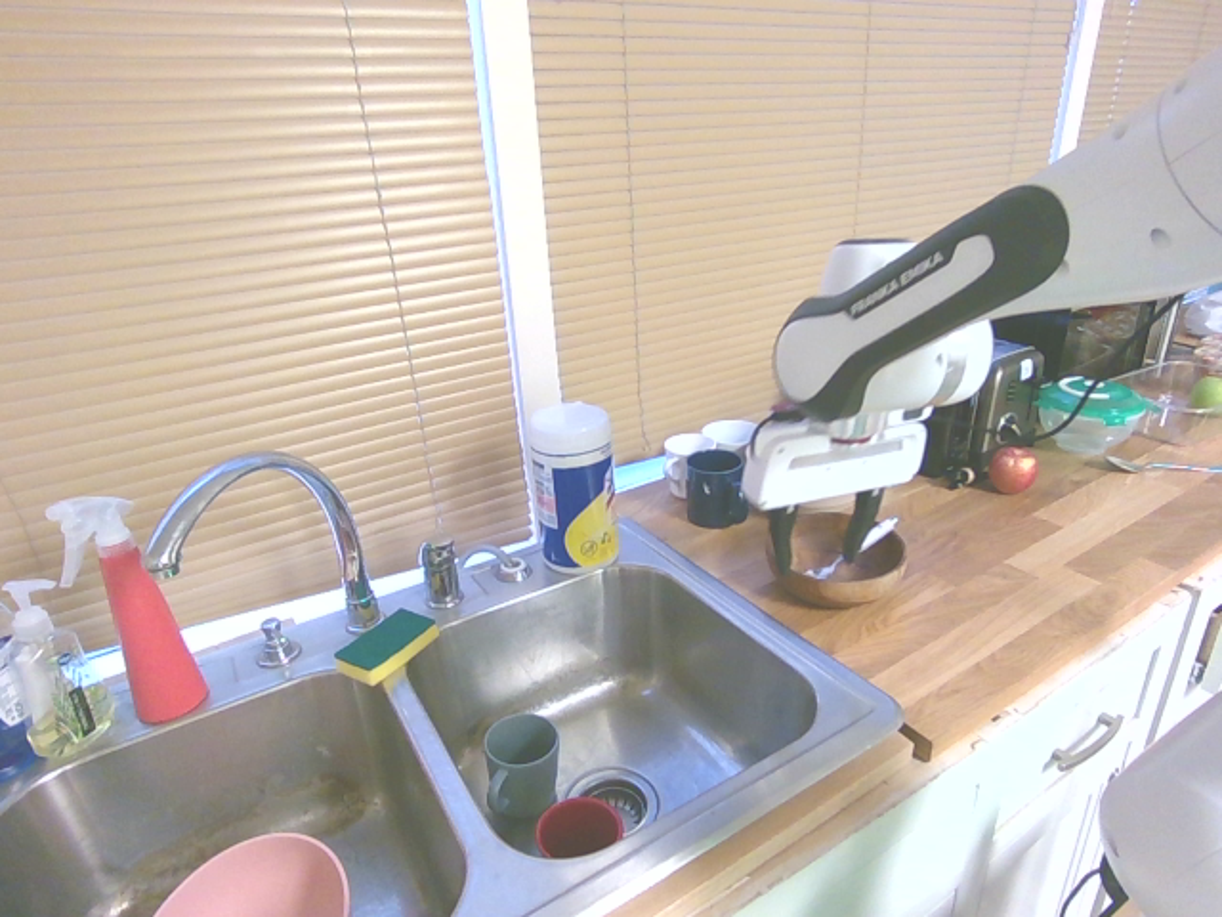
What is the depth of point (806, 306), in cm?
59.4
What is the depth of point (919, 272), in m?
0.486
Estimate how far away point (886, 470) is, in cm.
78.0
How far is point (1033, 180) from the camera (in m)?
0.437
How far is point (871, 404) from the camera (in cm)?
59.0
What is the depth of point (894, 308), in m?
0.507
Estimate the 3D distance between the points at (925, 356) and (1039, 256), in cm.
16.2
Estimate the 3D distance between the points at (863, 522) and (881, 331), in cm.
34.3
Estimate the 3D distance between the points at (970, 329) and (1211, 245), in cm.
21.5
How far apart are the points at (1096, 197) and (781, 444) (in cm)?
35.0
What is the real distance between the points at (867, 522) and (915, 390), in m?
0.255
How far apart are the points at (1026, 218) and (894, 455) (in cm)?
38.0
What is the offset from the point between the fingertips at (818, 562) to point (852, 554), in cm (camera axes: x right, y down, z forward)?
4.0, -0.8, 0.5
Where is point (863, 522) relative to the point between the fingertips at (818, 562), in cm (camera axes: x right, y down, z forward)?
4.5, -4.6, -1.7
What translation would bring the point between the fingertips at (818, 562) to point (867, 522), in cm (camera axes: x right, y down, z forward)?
5.0, -4.6, -1.5
